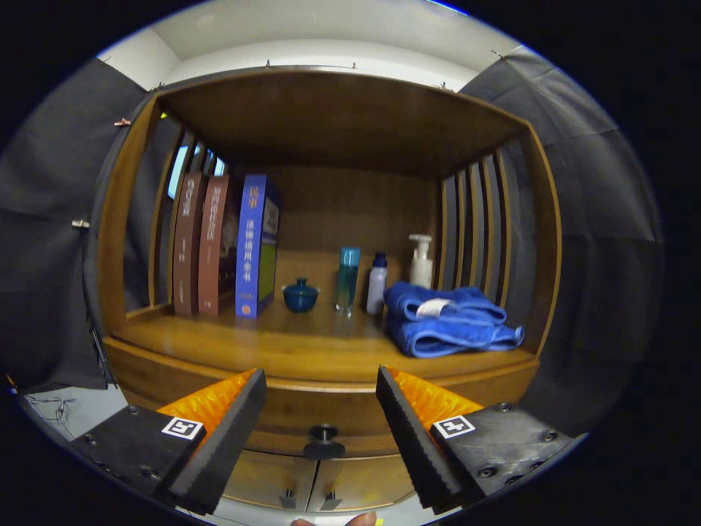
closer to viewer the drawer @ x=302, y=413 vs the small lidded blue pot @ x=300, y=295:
The drawer.
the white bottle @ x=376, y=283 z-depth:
46 centimeters.
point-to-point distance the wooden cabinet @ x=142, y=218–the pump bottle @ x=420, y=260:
101 centimeters.
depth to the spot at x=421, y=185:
56 centimeters.
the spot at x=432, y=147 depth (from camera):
37 centimeters.
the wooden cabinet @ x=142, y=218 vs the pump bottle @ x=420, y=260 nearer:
The pump bottle.
